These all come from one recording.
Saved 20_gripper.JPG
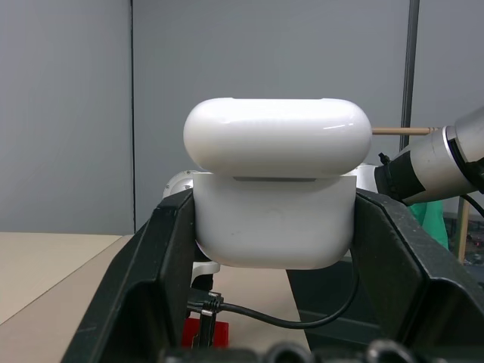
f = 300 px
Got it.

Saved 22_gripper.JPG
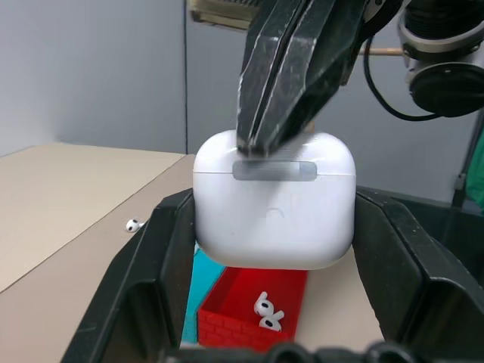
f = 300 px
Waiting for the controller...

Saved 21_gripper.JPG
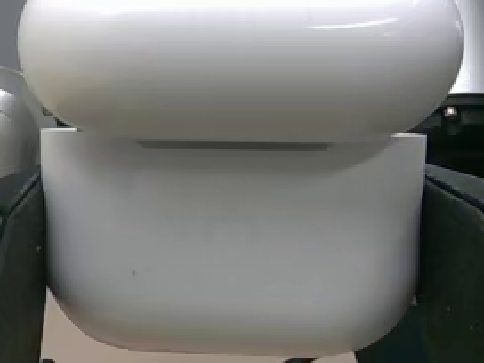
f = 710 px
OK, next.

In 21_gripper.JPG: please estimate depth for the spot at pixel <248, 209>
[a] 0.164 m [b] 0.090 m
[b] 0.090 m
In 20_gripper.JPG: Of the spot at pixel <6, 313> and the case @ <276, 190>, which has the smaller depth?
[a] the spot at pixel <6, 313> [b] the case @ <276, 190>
[b] the case @ <276, 190>
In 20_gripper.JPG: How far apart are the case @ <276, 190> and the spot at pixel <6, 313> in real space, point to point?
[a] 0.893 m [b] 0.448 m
[b] 0.448 m
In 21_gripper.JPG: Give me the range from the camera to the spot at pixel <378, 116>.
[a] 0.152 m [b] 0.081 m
[b] 0.081 m
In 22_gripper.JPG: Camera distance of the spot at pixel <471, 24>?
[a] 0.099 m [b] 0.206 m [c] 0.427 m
[b] 0.206 m
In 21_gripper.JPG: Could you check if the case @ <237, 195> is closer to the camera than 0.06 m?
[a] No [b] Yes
[a] No
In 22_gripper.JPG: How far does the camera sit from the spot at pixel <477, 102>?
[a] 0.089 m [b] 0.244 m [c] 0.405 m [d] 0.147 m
[b] 0.244 m
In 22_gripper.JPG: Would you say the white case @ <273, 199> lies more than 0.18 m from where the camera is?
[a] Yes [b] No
[b] No
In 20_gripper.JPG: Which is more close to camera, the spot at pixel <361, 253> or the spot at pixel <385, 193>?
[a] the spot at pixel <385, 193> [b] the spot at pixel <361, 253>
[b] the spot at pixel <361, 253>
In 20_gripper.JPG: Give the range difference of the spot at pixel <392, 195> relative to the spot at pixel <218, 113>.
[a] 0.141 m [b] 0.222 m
[b] 0.222 m
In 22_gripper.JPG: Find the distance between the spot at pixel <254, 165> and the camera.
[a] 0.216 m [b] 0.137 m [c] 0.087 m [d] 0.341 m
[c] 0.087 m
